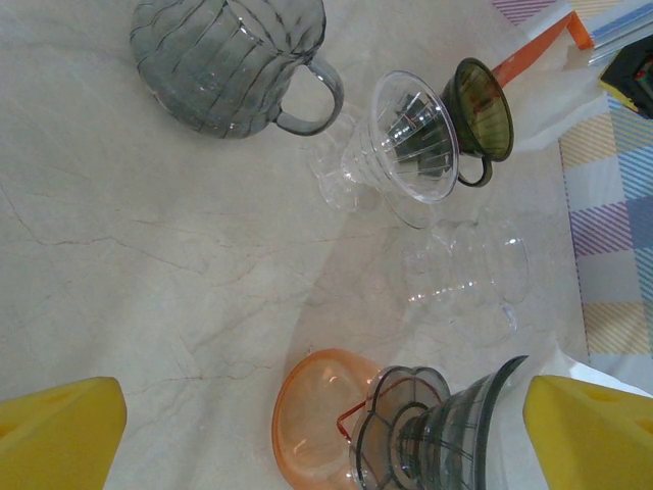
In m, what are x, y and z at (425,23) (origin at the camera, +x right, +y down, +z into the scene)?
(0.135, -0.284, 0.507)

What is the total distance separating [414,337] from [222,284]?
0.682ft

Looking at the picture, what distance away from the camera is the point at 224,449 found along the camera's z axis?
0.841ft

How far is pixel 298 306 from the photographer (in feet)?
1.021

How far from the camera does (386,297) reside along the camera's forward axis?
1.232ft

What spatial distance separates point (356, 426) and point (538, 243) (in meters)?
0.517

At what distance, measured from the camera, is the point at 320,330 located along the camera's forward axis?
32.2 centimetres

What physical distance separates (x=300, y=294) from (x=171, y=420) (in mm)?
125

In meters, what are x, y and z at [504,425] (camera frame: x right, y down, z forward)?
(0.077, 0.075, 0.166)

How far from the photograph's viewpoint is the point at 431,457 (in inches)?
7.57

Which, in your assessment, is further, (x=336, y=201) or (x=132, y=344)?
(x=336, y=201)

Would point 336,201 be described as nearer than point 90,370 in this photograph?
No

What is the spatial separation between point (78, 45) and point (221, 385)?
9.04 inches

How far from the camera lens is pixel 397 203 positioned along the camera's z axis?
358 millimetres

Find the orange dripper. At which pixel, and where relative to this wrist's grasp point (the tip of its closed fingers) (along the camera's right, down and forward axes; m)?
(316, 407), offset (-0.004, 0.087, 0.211)

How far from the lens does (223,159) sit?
291mm

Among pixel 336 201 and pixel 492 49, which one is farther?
pixel 492 49

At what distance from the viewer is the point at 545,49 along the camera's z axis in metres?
0.477
